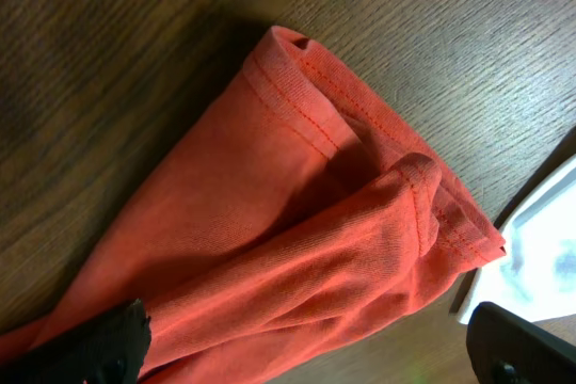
Query: Would the NumPy slice img[:, :img.shape[1] // 2] include the part of the white garment at (575, 267)?
A. no
B. yes
Result: A.
Query: Where would you grab the white garment at (575, 267), its right or left side, to pull it in toward the middle of the image?
A. left
B. right
Result: A.
